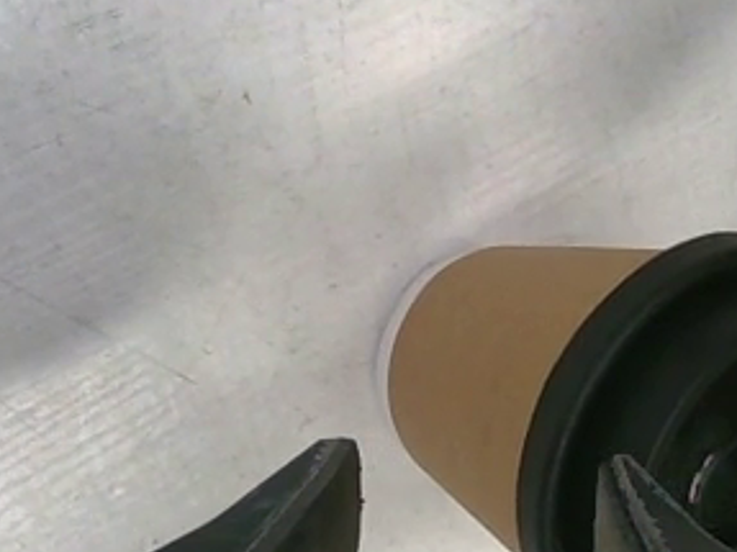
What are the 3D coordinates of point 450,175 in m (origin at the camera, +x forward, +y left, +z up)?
(0.266, -0.022, 0.026)

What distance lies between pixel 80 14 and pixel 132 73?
0.015m

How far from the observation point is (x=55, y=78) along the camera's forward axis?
0.726 ft

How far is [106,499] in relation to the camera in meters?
0.238

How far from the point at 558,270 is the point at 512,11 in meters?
0.087

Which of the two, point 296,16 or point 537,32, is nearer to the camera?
point 296,16

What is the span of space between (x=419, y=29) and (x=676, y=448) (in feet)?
0.429

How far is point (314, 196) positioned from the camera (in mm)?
250

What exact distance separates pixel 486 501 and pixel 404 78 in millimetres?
110

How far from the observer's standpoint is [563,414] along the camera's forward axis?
6.84 inches

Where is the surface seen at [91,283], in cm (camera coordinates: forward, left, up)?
(23.0, 5.9, -0.2)

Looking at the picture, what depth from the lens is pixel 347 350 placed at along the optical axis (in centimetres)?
26.0

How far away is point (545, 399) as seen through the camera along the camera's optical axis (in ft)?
0.586

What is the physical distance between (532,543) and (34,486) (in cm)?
11.5

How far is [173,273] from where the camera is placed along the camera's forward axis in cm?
23.8

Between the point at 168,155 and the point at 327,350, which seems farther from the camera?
the point at 327,350

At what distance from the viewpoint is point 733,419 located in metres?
0.179

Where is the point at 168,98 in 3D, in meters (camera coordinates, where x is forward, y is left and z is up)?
(0.232, 0.043, 0.038)

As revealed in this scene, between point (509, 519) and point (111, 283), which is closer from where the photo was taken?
point (509, 519)

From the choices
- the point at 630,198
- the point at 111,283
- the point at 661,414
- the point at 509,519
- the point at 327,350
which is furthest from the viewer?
the point at 630,198

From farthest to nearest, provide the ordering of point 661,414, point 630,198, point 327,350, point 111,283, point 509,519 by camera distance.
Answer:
point 630,198
point 327,350
point 111,283
point 509,519
point 661,414

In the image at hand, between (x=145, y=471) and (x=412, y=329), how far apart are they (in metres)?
0.071

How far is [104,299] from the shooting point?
0.761 feet
